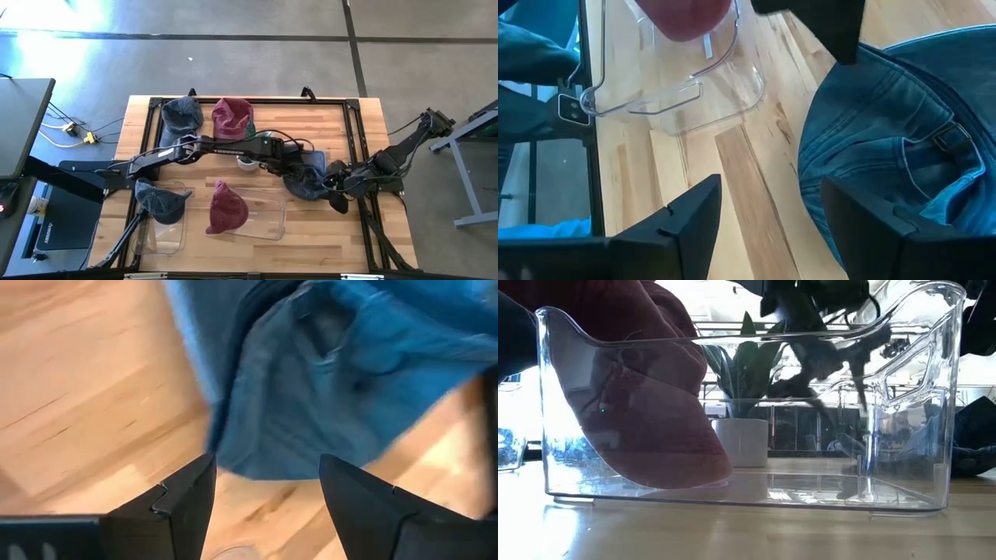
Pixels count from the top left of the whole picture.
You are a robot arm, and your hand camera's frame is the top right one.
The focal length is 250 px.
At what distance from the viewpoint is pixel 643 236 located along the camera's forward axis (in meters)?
0.057

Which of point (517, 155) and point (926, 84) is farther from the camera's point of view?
point (517, 155)

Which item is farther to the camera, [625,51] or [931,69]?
[625,51]

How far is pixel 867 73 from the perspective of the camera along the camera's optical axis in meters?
0.221

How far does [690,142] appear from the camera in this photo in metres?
0.313

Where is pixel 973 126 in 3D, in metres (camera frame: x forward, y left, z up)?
(0.201, -0.179, 0.011)

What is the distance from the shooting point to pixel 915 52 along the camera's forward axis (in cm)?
21.3

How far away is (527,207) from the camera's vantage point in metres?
1.612

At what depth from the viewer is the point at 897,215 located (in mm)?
68

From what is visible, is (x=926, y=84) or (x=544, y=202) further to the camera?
(x=544, y=202)

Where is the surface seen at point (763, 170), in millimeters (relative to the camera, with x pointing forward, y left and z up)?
(270, -13, -32)

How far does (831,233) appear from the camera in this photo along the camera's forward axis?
3.72 inches

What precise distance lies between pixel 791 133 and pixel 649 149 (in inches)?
7.48

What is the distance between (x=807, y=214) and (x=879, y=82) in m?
0.137

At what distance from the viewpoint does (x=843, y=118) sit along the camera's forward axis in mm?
231

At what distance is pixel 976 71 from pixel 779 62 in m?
0.182

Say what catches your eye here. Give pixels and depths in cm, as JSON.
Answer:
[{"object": "hat", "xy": [887, 132], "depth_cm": 21.8}]

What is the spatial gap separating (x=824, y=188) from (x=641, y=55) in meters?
0.383
